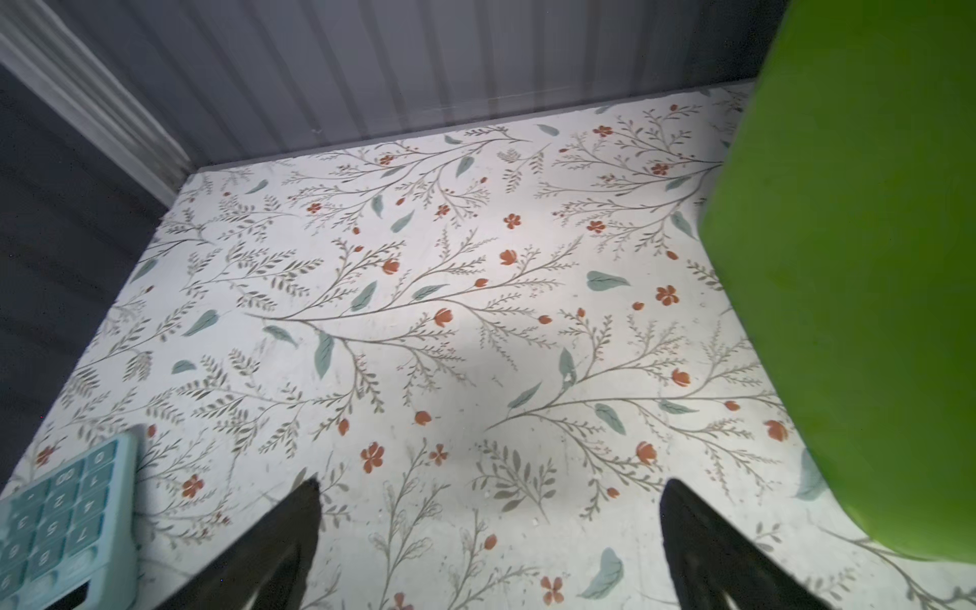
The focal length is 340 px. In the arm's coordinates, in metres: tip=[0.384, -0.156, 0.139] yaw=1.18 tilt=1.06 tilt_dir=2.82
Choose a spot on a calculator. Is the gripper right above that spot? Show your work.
Calculator: pixel (83, 519)
Going straight down, the gripper lands at: (515, 528)
Error right in the image ≈ -0.266 m
Error up in the image ≈ 0.008 m
Image right, in the arm's axes = (cos(yaw), sin(yaw)) = (cos(1.18), sin(1.18)) = (0.381, 0.925)
Image up, in the arm's axes = (-sin(yaw), cos(yaw)) = (-0.925, 0.381)
Move = error right × image right + error up × image up = -0.266 × (0.381, 0.925) + 0.008 × (-0.925, 0.381) = (-0.109, -0.243) m
Target = tip + move = (0.384, -0.156) + (-0.109, -0.243) = (0.275, -0.399) m
Distance to move = √((-0.109)² + (-0.243)²) = 0.266 m
Lined up (within 0.02 m)? 0.266 ≥ 0.02, so no
